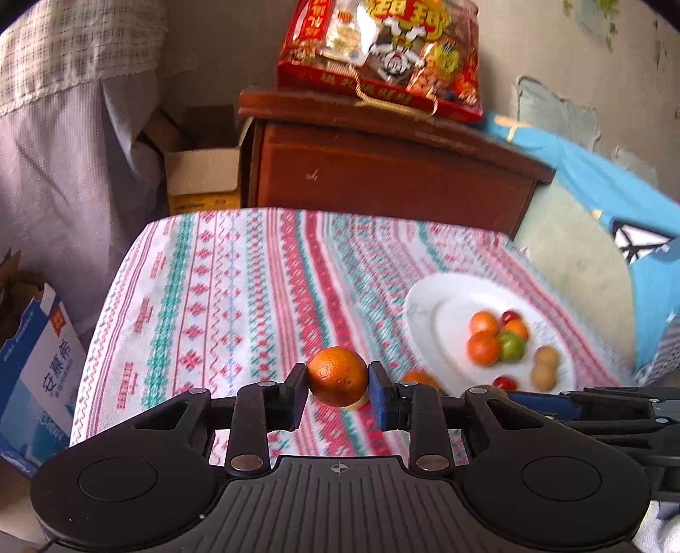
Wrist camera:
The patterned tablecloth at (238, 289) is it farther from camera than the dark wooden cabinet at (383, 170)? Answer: No.
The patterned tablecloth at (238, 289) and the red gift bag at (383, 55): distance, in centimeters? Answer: 46.7
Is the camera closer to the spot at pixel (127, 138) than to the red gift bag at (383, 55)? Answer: Yes.
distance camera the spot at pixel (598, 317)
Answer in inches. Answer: 14.0
